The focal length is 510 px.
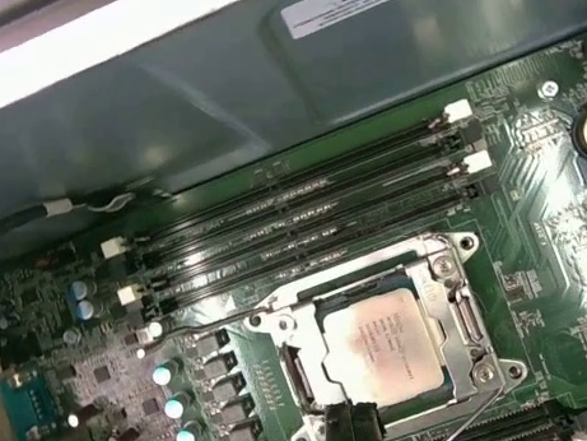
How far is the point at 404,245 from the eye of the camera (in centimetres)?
20.5

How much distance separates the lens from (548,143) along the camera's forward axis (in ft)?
0.65

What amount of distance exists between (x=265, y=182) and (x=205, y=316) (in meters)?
0.06

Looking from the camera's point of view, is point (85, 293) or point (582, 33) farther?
point (85, 293)

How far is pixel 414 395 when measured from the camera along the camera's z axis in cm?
19.8

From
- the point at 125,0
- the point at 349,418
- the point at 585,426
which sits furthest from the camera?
the point at 585,426

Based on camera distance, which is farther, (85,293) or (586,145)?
(85,293)

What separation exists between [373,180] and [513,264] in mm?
66

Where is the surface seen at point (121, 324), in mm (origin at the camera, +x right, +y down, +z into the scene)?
(-76, 46, 227)

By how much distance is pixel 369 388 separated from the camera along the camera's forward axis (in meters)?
0.20

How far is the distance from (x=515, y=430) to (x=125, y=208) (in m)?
0.18

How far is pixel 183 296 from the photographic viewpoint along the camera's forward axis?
220 mm

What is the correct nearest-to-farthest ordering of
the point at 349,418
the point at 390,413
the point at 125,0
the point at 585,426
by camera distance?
the point at 125,0 < the point at 349,418 < the point at 585,426 < the point at 390,413

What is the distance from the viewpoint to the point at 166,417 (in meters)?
0.22

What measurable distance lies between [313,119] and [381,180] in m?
0.04

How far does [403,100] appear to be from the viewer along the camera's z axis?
205mm

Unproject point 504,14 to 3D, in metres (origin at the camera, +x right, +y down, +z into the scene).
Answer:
(0.062, -0.061, 0.146)

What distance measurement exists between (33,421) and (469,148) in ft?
0.72

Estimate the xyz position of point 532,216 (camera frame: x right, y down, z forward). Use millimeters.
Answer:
(97, -2, 199)

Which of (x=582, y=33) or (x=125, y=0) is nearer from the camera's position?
(x=125, y=0)

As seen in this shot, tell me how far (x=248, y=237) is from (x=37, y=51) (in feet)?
0.50

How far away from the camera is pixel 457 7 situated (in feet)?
0.41

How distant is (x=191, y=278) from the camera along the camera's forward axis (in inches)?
8.66
